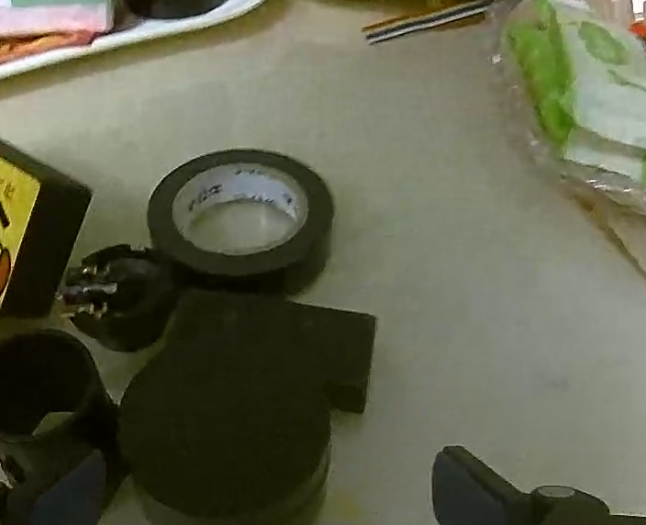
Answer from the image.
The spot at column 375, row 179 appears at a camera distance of 309 mm.
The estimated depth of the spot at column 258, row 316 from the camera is 232 mm.
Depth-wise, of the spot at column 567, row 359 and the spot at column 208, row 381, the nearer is the spot at column 208, row 381.
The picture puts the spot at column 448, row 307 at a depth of 261 mm.
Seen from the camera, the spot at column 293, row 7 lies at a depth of 421 mm.
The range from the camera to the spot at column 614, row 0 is 405 mm.
